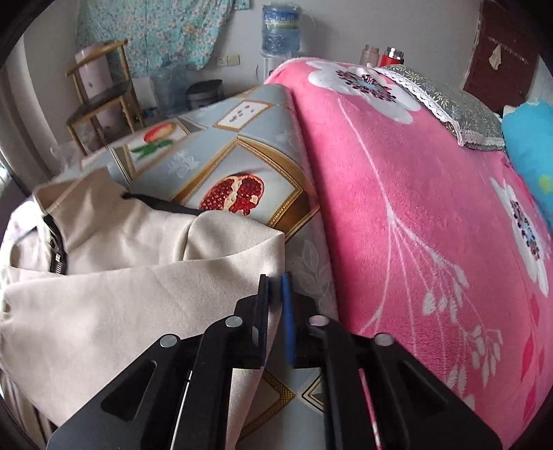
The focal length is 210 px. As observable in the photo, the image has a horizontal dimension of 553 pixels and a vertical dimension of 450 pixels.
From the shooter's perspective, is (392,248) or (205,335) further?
(392,248)

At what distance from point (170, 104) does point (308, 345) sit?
1.647 metres

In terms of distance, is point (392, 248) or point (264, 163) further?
point (264, 163)

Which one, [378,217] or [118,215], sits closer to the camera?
[378,217]

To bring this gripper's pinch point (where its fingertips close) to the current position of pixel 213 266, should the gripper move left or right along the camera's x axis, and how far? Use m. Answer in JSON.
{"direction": "left", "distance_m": 0.038}

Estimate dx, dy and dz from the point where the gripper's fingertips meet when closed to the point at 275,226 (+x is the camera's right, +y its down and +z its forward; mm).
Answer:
(0, -38, 24)

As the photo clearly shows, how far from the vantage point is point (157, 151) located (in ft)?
0.839

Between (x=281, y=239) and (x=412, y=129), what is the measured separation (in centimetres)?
27.3

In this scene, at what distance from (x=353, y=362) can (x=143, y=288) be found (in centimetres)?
13.1

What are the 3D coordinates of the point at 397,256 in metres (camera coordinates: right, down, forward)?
(0.092, 0.020, 0.137)

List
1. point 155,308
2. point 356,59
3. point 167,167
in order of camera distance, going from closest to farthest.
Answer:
1. point 155,308
2. point 167,167
3. point 356,59

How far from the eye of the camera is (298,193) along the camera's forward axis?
0.172 meters

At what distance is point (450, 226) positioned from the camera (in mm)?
150

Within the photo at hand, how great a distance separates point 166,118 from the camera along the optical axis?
1.249 metres

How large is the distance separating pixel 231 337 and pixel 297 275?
7.5 centimetres

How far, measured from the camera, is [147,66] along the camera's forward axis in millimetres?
996

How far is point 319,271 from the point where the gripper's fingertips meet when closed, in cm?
3.4

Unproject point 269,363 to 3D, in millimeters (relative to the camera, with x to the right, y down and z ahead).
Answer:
(-3, 79, 107)

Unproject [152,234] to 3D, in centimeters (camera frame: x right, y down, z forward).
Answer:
(-10.7, 0.5, 16.7)

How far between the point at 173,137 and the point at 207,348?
303 mm

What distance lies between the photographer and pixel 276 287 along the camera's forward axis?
0.373 ft

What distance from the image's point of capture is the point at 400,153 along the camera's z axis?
196mm

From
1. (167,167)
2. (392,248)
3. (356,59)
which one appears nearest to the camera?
(392,248)

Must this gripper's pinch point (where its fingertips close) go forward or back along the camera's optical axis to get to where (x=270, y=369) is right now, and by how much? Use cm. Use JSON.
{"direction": "back", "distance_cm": 2.4}

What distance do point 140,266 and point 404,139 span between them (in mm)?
320

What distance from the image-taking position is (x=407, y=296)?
12.2 cm

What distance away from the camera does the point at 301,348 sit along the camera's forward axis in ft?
0.224
